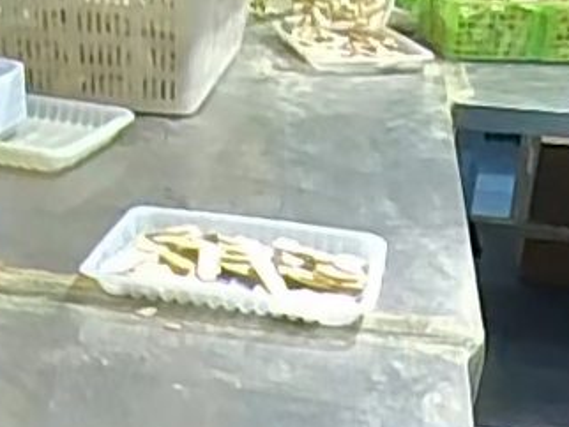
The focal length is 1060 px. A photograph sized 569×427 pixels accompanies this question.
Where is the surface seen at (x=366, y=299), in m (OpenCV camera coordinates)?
(0.066, 0.069, 0.854)

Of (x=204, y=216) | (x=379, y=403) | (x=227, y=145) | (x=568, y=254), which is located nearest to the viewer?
(x=379, y=403)

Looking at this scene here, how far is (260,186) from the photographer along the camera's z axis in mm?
1171

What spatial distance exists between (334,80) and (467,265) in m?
0.77

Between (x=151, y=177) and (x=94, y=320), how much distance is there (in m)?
0.38

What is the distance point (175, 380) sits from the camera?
736 mm

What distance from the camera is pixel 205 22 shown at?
1416mm

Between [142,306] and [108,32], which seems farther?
[108,32]

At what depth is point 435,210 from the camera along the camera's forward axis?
108.8 cm

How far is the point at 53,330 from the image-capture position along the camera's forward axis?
79.5cm

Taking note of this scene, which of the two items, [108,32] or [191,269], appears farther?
[108,32]

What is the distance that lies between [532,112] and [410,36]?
0.48m

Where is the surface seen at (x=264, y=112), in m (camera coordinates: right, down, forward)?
(-0.029, -0.144, 1.511)

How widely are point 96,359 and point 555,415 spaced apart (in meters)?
1.94

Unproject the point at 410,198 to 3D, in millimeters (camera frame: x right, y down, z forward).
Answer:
(133, -16, 1126)

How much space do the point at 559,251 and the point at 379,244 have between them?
193.7 cm

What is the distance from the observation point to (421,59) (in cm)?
181.6

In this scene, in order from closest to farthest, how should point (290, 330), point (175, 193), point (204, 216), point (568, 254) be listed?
point (290, 330)
point (204, 216)
point (175, 193)
point (568, 254)

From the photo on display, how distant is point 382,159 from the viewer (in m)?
1.26

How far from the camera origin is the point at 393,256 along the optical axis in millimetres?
950

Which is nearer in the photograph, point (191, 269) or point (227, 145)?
point (191, 269)

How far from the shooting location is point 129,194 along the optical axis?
44.08 inches

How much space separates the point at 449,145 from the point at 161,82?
38.9cm
